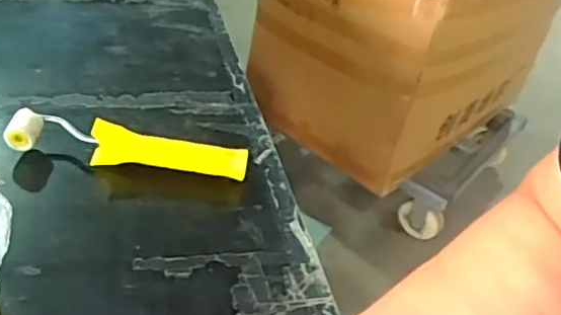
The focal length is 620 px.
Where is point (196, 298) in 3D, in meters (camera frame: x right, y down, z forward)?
(-0.059, 0.098, 0.429)

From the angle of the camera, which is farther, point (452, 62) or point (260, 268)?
point (452, 62)

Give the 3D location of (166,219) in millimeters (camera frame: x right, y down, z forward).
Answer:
(-91, 49, 484)

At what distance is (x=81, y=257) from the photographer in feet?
1.425

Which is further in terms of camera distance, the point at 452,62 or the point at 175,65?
the point at 452,62

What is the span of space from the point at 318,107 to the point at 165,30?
892 mm

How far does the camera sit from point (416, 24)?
1400mm

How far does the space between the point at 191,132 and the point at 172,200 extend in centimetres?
10.0

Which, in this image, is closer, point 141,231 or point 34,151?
point 141,231

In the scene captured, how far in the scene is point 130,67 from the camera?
2.136 feet

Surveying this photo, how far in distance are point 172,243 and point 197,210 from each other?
43 millimetres

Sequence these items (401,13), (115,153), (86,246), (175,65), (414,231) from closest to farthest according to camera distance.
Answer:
1. (86,246)
2. (115,153)
3. (175,65)
4. (401,13)
5. (414,231)

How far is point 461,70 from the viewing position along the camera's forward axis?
150.4cm

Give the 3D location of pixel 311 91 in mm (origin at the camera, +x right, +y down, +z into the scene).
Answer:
(77, -168, 1577)

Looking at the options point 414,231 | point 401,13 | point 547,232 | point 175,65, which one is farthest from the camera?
point 414,231

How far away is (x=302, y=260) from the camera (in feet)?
1.558

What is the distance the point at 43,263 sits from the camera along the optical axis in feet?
1.390

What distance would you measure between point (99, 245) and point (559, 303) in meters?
0.299

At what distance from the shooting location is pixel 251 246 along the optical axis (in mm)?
476

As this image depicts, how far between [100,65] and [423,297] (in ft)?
1.467

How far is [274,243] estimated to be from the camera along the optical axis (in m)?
0.482

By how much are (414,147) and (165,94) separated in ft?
3.753

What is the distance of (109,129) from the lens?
0.513m
